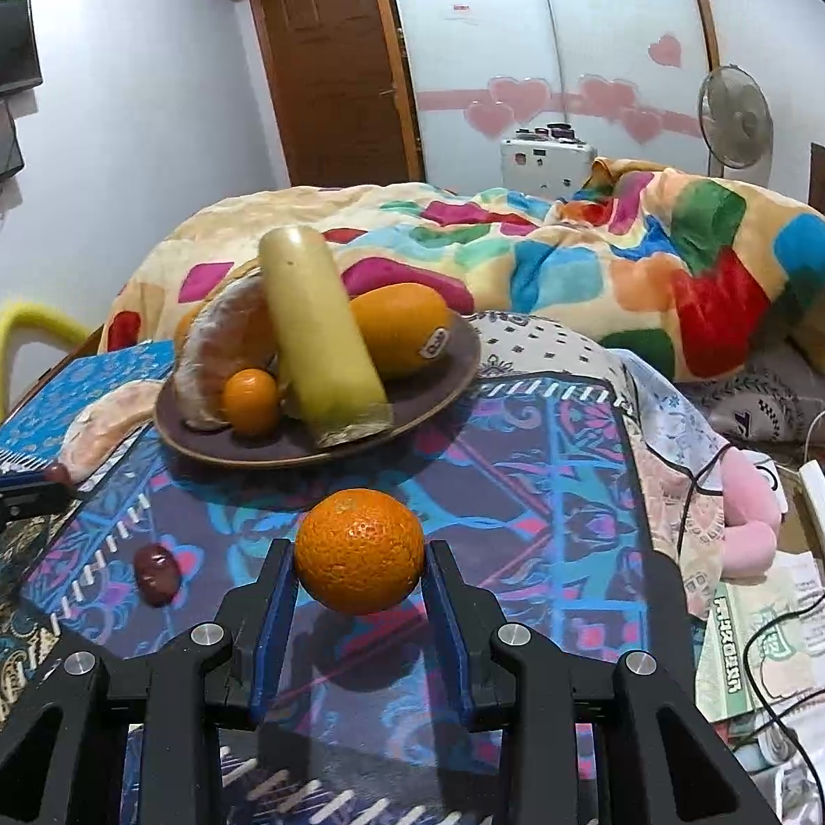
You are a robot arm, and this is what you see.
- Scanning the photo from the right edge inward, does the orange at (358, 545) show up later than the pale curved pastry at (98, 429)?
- no
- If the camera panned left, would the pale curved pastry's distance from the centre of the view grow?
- no
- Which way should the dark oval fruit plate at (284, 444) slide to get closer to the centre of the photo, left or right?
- right
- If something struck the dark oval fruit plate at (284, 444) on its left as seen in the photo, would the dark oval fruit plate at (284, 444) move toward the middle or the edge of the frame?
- the middle
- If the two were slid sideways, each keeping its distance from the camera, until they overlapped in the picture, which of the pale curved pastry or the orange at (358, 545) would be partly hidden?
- the pale curved pastry
